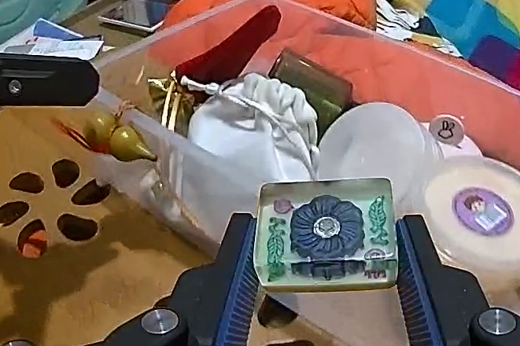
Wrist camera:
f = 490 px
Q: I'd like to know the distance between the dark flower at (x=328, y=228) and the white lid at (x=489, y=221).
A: 10.8 cm
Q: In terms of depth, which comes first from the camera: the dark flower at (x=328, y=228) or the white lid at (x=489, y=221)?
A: the dark flower
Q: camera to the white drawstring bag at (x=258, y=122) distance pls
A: 23.2 cm
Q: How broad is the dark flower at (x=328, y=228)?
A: 1.8 cm
